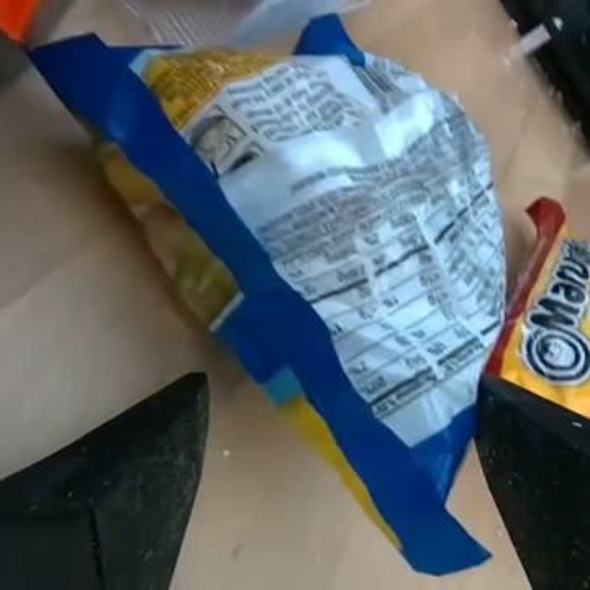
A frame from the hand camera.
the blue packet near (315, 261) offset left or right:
5 millimeters to the left
